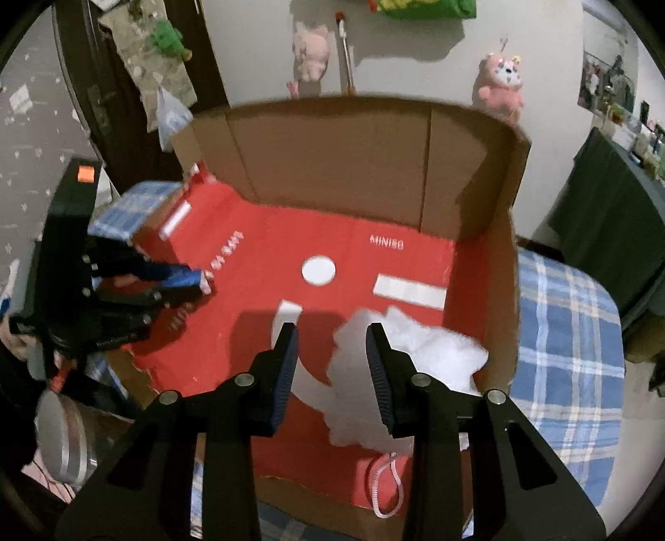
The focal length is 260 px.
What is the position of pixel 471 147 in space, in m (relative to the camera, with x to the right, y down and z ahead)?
(0.112, -0.094, 0.166)

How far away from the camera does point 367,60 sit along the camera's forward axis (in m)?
0.793

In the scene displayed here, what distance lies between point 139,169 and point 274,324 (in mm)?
1220

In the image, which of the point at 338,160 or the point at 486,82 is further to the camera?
the point at 486,82

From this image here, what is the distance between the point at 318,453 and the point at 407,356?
0.117 m

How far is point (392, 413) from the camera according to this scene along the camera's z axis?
6.4 cm

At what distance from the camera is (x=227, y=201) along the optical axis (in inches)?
12.44

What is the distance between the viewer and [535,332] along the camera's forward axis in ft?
0.561

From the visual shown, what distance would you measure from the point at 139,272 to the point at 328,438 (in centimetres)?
21.1

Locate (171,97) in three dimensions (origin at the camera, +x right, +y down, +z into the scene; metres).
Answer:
(-0.724, -0.761, 0.809)

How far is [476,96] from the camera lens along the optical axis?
706 mm

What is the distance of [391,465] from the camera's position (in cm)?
13.1

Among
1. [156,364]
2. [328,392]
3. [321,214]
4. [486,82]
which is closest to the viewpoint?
[328,392]

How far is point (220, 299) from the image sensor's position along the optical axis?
0.240 m

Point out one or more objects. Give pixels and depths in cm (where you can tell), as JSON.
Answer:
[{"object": "white mesh puff", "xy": [437, 354]}, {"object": "blue roll", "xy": [175, 275], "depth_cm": 21.3}, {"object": "red printed floor", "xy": [353, 266], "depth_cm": 24.5}, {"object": "round metal tin", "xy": [62, 433]}, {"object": "blue plaid cloth", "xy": [570, 333]}]

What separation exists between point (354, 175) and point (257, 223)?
13.8 centimetres

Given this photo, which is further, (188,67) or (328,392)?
(188,67)

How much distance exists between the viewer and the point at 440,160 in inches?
7.43
